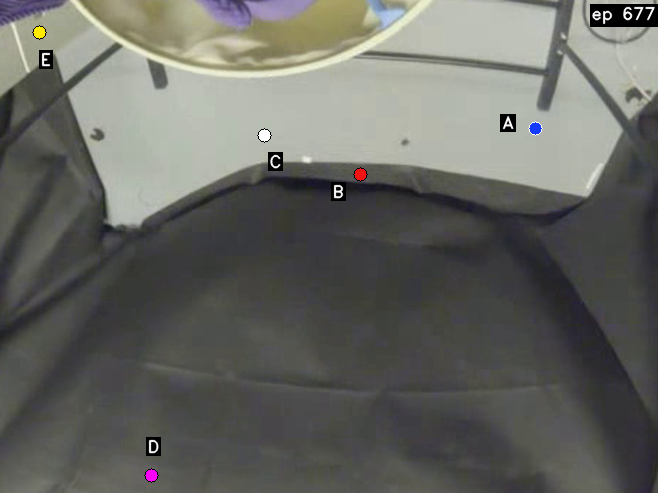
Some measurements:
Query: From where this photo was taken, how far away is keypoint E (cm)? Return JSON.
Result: {"result_cm": 63.8}
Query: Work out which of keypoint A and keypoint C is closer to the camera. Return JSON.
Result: {"result": "keypoint A"}
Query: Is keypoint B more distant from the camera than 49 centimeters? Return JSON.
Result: {"result": true}
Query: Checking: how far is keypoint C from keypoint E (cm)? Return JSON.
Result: {"result_cm": 62.7}
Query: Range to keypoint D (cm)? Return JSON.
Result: {"result_cm": 64.2}
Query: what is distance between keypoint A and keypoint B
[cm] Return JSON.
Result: {"result_cm": 46.1}
